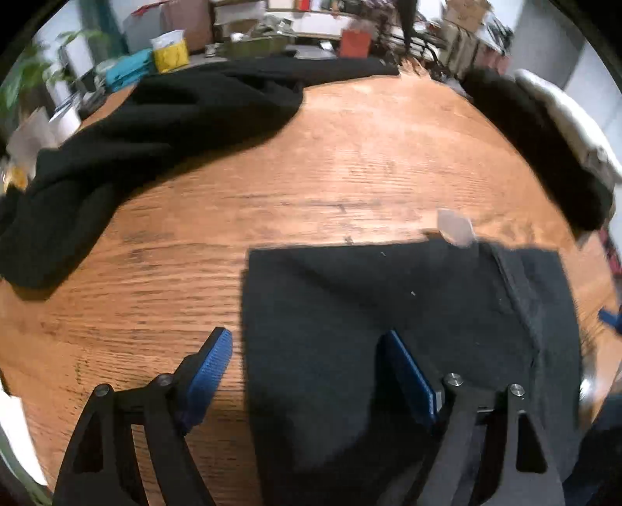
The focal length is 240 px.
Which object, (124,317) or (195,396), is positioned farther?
(124,317)

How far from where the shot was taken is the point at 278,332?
11.1 cm

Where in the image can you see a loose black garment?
(136,148)

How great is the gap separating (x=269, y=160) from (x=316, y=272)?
9.8 centimetres

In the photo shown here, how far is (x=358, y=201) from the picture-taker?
0.502 ft

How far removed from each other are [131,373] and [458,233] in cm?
22.9

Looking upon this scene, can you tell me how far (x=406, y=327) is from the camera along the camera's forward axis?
0.112 metres

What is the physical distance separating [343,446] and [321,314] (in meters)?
0.067

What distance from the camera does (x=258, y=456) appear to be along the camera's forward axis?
3.30 inches

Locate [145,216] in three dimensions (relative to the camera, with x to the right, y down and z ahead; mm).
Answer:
(-115, -35, 139)

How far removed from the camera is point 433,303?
118 millimetres

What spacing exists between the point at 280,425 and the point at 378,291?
8.2 centimetres

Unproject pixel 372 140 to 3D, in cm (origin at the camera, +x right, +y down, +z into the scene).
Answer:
(5.8, -11.2, 18.6)

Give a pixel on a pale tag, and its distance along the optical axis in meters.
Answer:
[455,228], 0.149 meters

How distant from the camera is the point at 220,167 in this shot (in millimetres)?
160

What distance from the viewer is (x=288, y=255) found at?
0.419ft

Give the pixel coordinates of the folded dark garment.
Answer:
(388, 330)

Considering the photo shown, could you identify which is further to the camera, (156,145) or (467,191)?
(467,191)

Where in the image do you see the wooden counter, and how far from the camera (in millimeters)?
[311,163], 166 millimeters

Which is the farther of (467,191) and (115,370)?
(467,191)

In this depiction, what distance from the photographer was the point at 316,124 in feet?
0.627
